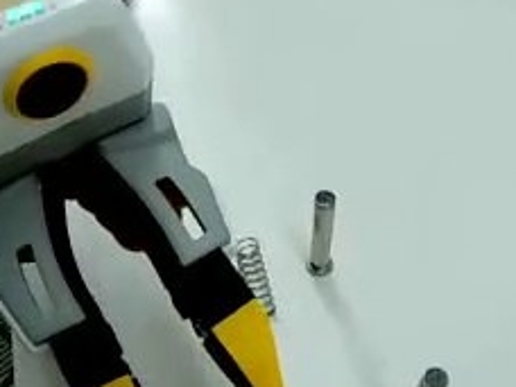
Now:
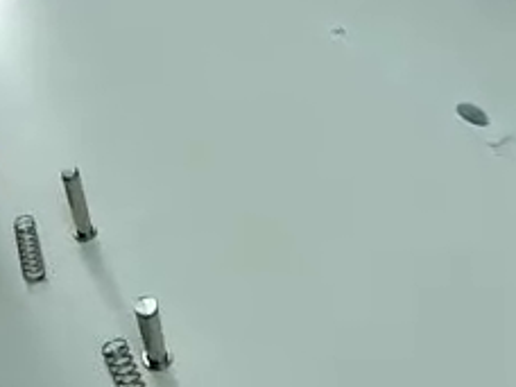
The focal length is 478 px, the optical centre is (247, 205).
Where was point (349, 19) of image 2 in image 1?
out of view
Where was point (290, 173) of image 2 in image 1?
out of view
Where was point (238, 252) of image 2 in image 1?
[488, 305]
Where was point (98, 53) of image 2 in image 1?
[306, 55]
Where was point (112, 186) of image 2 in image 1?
[345, 213]
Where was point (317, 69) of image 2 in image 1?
out of view
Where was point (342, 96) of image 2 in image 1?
out of view
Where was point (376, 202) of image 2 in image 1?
out of view
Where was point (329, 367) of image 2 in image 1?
out of view
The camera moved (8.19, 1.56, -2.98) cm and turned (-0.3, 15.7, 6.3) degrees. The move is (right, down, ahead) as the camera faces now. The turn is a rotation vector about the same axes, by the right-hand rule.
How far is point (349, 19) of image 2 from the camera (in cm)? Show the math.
Same point in image 1: out of view, so can't triangulate
Depth by eye ≈ 62.2 cm
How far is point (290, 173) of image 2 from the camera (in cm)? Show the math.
Same point in image 1: out of view, so can't triangulate
Depth by eye ≈ 38.2 cm
